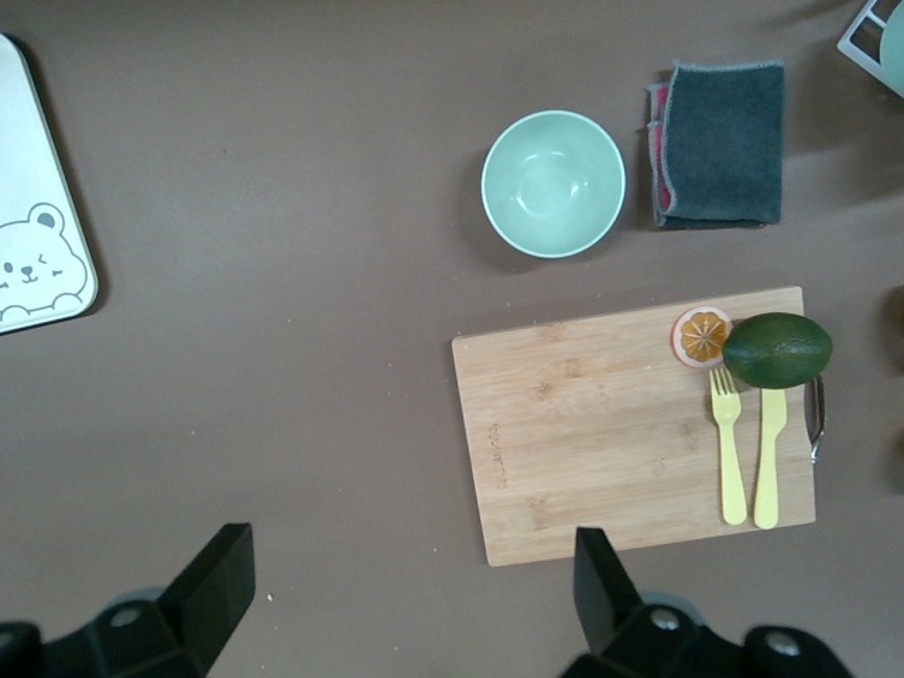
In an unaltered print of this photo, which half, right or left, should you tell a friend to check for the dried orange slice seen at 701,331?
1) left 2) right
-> 2)
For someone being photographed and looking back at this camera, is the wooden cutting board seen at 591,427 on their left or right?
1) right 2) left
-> 2)
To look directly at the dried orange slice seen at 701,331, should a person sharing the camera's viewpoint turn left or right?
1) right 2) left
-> 1)
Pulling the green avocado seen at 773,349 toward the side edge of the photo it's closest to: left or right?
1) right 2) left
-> 1)
